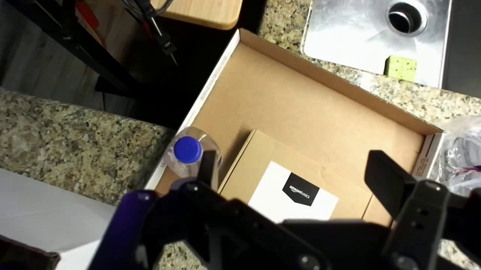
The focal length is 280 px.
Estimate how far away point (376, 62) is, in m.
0.532
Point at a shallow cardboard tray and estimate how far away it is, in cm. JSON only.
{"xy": [274, 82], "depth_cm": 51.2}
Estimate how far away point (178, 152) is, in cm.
30.0
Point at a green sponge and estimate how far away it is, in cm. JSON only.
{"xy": [404, 68], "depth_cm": 53.0}
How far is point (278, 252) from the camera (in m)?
0.072
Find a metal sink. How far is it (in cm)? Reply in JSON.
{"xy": [349, 41], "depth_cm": 53.8}
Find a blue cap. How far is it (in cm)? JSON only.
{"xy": [188, 150], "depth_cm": 30.2}
